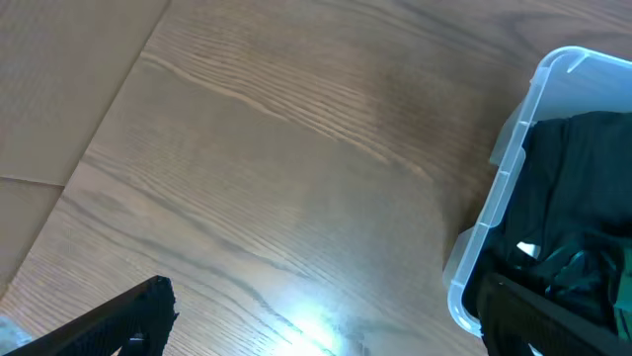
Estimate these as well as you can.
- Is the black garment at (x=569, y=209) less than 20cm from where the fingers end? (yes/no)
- No.
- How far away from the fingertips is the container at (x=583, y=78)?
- 37.5cm, roughly.
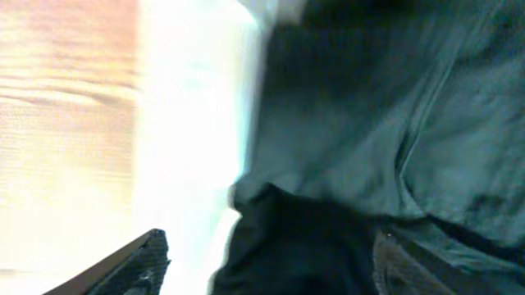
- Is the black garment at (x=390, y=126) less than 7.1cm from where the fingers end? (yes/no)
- No.
